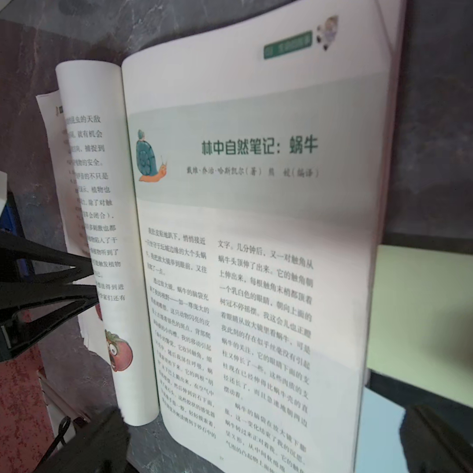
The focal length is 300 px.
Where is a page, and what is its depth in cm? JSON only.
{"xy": [88, 80], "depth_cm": 19.0}
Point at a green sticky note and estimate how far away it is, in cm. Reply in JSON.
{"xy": [470, 317], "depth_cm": 10.8}
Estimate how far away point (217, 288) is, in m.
0.182
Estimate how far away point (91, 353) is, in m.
0.379
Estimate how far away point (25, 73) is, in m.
0.323
